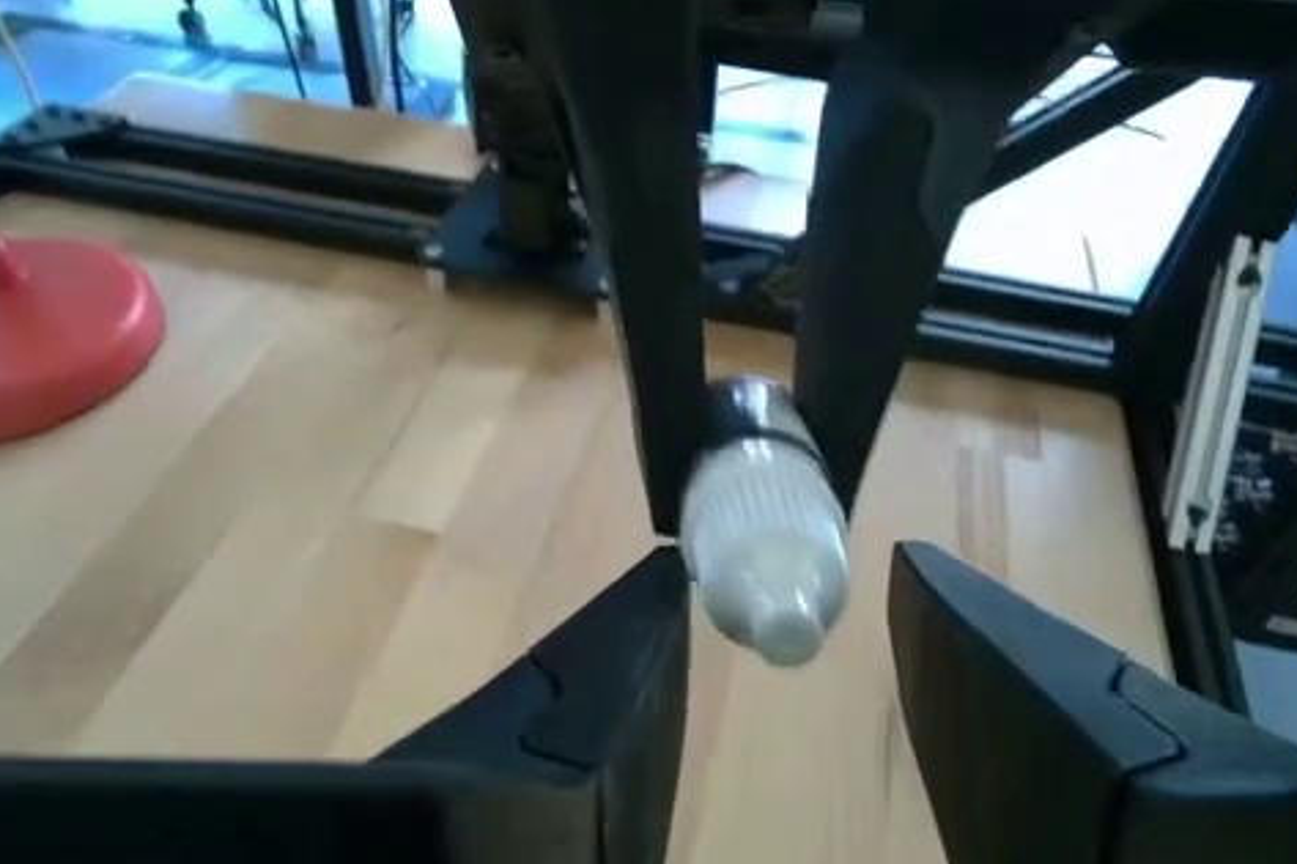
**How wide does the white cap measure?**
Around 1.7 centimetres, I'd say.

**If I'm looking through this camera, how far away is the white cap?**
The camera is 9.0 centimetres from the white cap.

